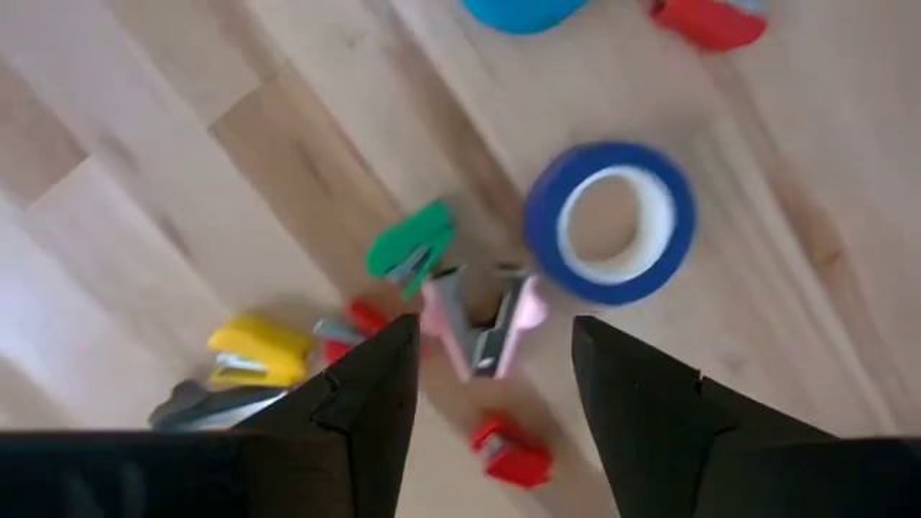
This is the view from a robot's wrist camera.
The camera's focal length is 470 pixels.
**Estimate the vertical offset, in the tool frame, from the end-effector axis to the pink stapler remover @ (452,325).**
Down: 33 mm.

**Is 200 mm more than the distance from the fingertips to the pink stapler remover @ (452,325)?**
Yes.

